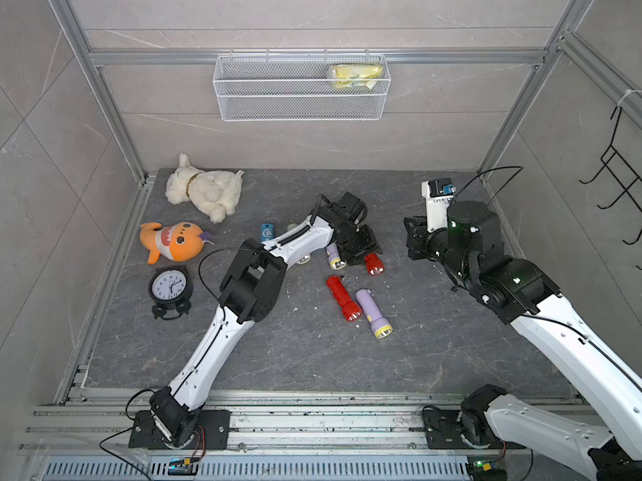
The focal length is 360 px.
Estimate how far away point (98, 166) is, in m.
1.024
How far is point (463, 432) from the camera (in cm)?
72.6
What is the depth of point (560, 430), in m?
0.521
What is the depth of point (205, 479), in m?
0.706
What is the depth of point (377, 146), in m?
1.194
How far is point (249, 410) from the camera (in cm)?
78.3
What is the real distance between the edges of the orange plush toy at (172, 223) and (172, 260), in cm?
10.3
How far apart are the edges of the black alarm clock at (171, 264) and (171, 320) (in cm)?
14.3
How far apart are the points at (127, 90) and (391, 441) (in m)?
1.097
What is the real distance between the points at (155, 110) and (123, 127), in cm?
11.6
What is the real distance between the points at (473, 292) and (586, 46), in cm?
71.2
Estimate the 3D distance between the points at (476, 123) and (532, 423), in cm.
83.7
